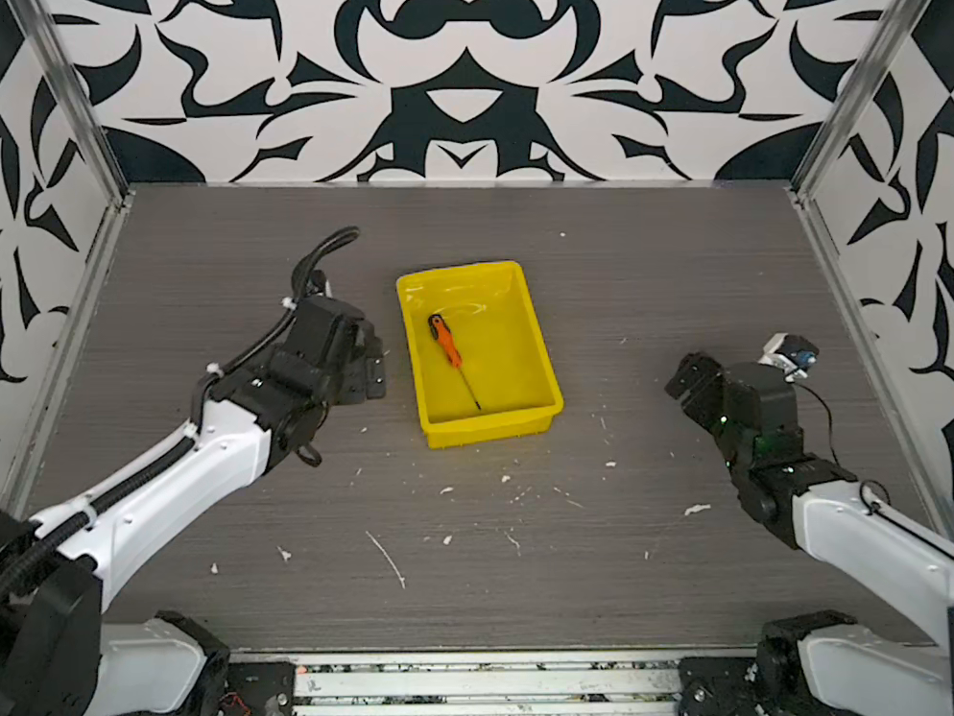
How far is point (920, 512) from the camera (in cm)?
88.3
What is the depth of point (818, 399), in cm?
77.5
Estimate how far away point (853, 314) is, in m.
1.130
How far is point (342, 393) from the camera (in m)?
0.790
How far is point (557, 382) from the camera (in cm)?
91.7
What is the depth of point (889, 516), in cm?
56.3
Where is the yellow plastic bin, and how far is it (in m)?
(481, 368), 1.019 m
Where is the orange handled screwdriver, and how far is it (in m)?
(436, 325), 1.030 m
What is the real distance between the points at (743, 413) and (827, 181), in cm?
70.5
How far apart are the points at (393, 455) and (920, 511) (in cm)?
65.0
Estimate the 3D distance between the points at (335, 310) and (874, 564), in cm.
47.5
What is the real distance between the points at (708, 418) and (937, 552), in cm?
31.4
